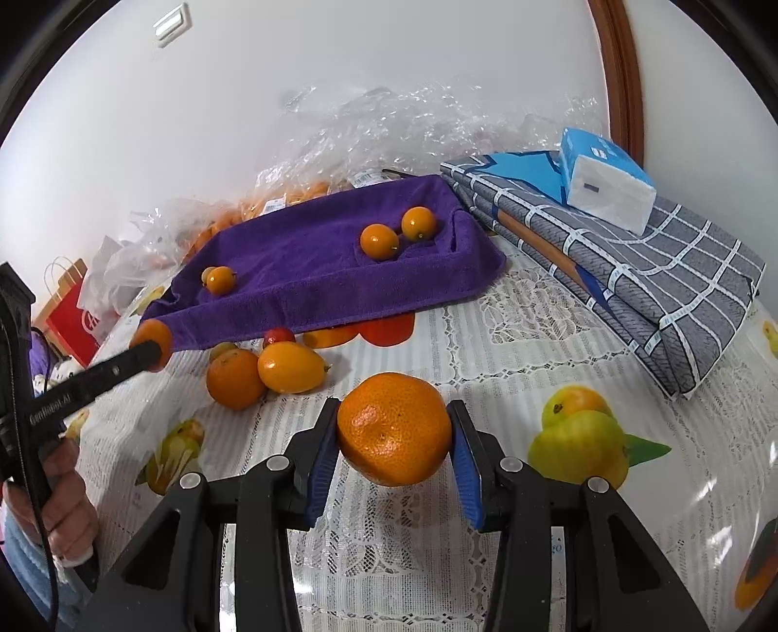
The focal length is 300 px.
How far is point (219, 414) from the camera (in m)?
0.175
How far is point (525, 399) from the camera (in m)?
0.140
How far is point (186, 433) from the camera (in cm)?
16.7
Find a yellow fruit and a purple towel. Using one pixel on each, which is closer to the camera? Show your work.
Yellow fruit: pixel (287, 367), depth ≈ 16.3 cm
Purple towel: pixel (276, 249), depth ≈ 34.1 cm
Compare the depths: 16.3 < 34.1
Answer: yellow fruit
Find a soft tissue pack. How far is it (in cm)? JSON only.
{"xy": [606, 183], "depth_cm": 19.2}
